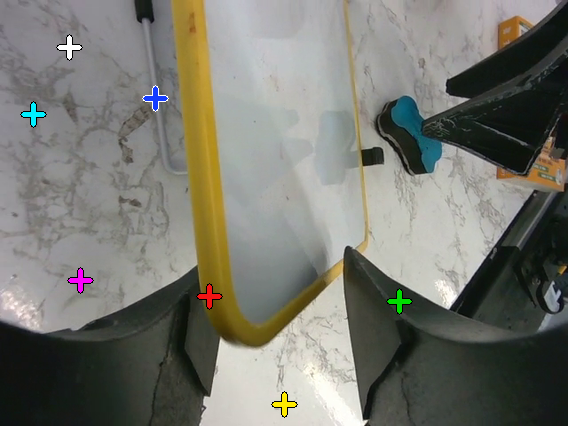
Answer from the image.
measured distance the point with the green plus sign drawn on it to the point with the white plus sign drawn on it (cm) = 21.6
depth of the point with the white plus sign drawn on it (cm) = 19.2
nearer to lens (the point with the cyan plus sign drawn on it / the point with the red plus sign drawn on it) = point with the red plus sign drawn on it
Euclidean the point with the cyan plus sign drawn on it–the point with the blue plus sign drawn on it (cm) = 6.5
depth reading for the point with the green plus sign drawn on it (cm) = 8.8
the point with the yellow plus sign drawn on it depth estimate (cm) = 25.7
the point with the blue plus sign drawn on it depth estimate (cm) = 21.4
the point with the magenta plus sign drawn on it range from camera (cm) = 19.2
